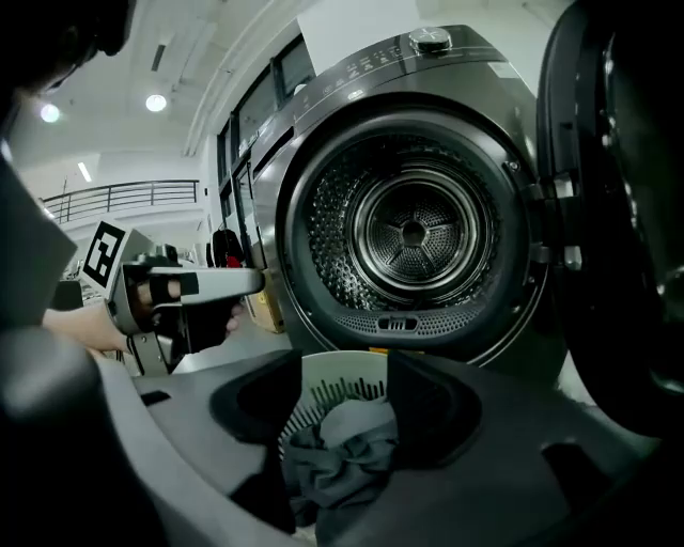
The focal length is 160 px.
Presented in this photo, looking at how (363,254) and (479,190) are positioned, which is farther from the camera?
(363,254)

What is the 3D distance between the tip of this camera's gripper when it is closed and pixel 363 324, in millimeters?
221

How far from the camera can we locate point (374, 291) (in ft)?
2.402

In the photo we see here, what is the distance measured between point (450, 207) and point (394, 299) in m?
0.444

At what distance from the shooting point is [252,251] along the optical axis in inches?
111.40

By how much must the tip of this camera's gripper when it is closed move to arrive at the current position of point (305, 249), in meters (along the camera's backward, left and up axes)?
(-0.255, 0.075, 0.102)

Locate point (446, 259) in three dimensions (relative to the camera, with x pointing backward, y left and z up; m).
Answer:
(-0.571, -0.417, 0.047)

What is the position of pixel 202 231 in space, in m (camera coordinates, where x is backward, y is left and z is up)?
(-3.687, 3.934, 1.131)

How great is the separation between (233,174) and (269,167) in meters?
3.536

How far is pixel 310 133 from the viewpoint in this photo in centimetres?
23.1

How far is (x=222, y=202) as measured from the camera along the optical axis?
130.82 inches

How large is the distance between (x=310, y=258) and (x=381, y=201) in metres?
0.464

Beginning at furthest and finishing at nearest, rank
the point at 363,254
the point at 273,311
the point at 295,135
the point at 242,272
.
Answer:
1. the point at 273,311
2. the point at 363,254
3. the point at 295,135
4. the point at 242,272

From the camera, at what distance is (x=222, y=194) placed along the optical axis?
10.551 ft

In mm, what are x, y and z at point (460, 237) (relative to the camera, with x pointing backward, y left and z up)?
(-526, -454, 127)

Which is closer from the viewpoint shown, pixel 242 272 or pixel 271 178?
pixel 242 272

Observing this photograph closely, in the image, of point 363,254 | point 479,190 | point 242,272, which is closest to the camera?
point 242,272

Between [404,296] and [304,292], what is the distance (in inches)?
18.99

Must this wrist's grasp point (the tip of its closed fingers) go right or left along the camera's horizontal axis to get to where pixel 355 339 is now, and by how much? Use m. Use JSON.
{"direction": "right", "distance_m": 0.036}

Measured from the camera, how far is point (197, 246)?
3.572 meters

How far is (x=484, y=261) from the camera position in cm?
46.4

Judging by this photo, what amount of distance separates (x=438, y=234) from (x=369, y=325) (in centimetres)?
49.0

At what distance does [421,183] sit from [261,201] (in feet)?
1.878

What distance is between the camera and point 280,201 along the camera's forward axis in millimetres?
319

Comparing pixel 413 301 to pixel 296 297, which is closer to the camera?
pixel 296 297

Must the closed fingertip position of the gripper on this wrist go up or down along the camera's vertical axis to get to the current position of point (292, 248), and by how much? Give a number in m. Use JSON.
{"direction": "up", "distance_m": 0.103}

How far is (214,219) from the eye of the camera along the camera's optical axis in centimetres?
318.9
